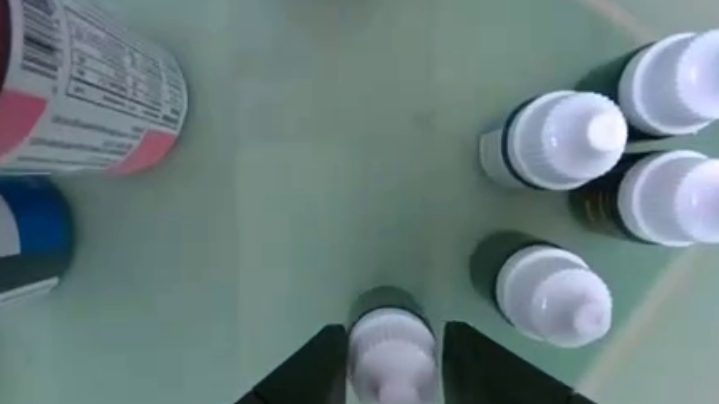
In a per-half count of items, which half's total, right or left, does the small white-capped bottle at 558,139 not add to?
left
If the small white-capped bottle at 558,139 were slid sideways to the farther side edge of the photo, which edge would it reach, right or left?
left
